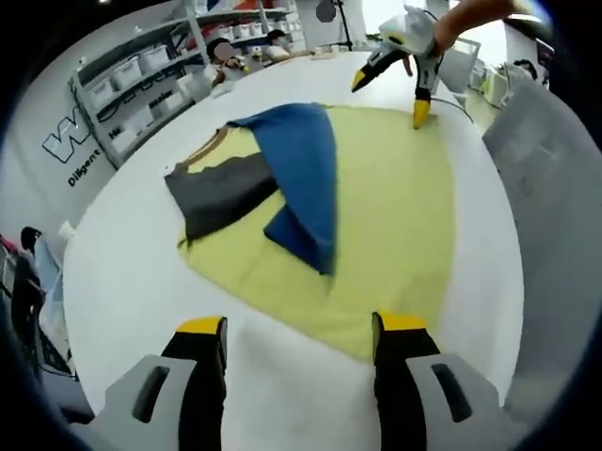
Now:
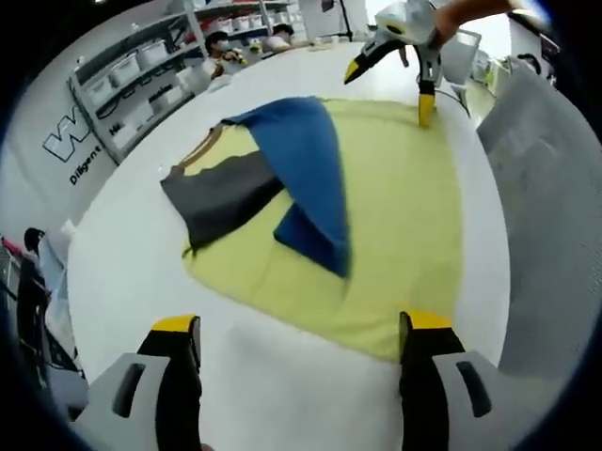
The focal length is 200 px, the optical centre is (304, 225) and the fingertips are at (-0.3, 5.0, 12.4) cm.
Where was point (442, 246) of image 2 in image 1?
[433, 248]
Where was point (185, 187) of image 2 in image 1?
[188, 183]
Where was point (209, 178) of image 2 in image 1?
[211, 176]
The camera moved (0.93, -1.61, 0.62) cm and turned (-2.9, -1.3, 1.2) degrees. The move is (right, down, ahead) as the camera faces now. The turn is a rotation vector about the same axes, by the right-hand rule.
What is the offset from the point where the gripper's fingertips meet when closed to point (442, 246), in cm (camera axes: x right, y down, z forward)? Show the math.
Match in image 1: (433, 248)
Lens distortion: too large to triangulate
Depth by eye ≈ 13.4 cm
Right of the camera ≈ 11.2 cm
Down from the camera ≈ 1.8 cm
From the fingertips = (right, down, depth) − fingertips = (11.2, 1.8, 13.4) − (-0.3, 5.0, 12.4) = (11.5, -3.2, 1.0) cm
Between the fingers? no
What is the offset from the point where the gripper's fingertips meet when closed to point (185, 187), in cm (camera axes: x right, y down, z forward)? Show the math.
Match in image 1: (188, 183)
Lens distortion: significant, but it mostly cancels in the depth
Corrected for the turn = (188, 183) rotated by (2.9, 1.3, -1.2) degrees = (192, 175)
Shift in y = 175 − 187 = -12 px
Pixels from centre = 175 − 225 = -50 px
Depth = (focal length × move down − pixels from centre × move ahead) ÷ shift = (200 × (-1.61) − (-50) × 0.62) ÷ (-12) = (-322 − (-31)) ÷ (-12) = -291 ÷ (-12) = 24.2 cm
Right of the camera ≈ -16.7 cm
Down from the camera ≈ -5.3 cm
From the fingertips = (right, down, depth) − fingertips = (-16.7, -5.3, 24.2) − (-0.3, 5.0, 12.4) = (-16.4, -10.3, 11.8) cm
Between the fingers? no
